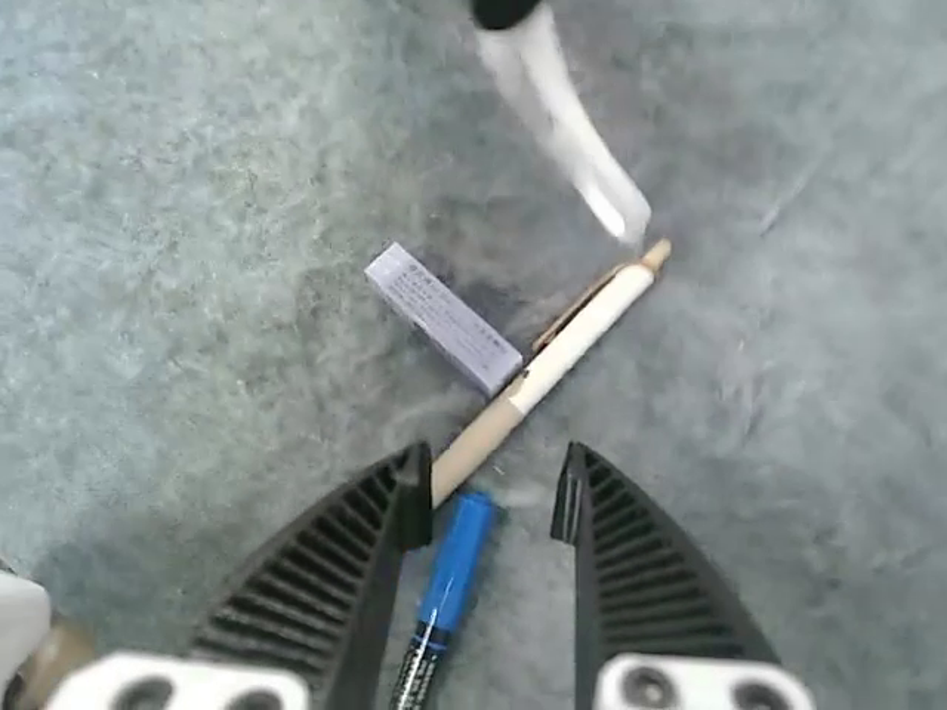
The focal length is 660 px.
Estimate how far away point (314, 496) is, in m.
0.220
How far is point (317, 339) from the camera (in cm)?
23.5
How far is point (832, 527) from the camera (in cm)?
20.2
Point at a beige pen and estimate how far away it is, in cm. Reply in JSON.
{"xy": [549, 370], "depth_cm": 21.4}
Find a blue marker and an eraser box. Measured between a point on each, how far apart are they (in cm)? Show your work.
Blue marker: at (443, 585), depth ~ 19.8 cm
Eraser box: at (440, 318), depth ~ 21.6 cm
Offset in the image plane ~ 8.0 cm
Depth offset = 21.6 - 19.8 = 1.8 cm
Straight-line distance = sqrt(offset in the image plane**2 + depth offset**2) = sqrt(8.0**2 + 1.8**2) = 8.2 cm
